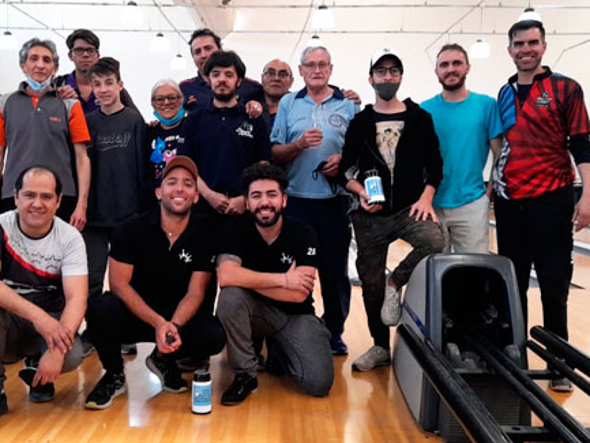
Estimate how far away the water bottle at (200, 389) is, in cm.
238.9
